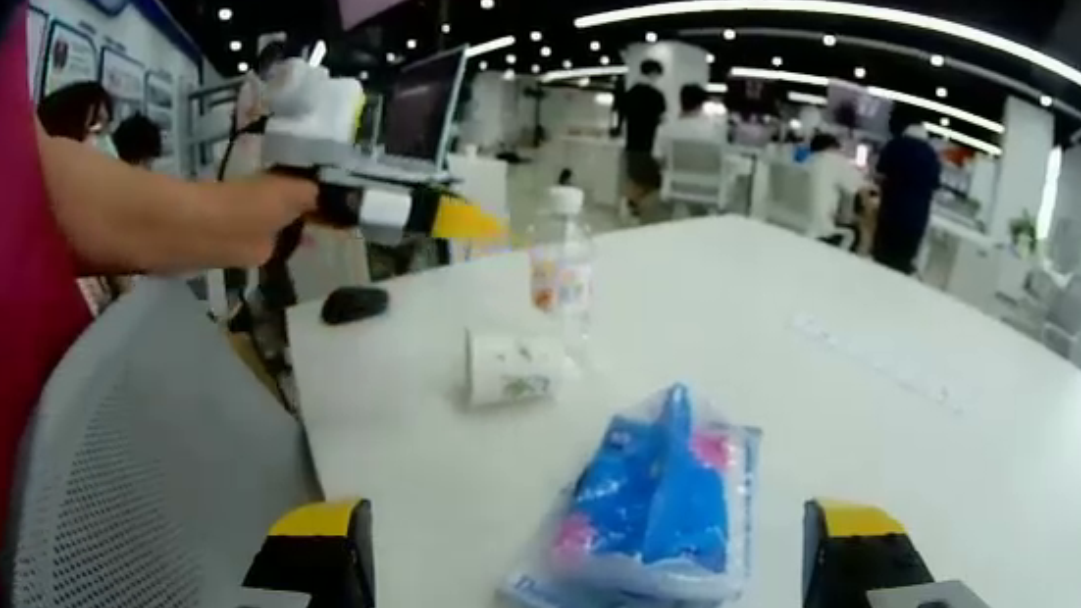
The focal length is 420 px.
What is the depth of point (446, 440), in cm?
32.3
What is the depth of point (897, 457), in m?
0.301
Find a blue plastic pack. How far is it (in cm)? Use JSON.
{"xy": [656, 522], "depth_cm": 19.3}
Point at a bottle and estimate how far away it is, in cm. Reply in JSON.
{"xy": [560, 242], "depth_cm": 37.7}
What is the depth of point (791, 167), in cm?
227.7
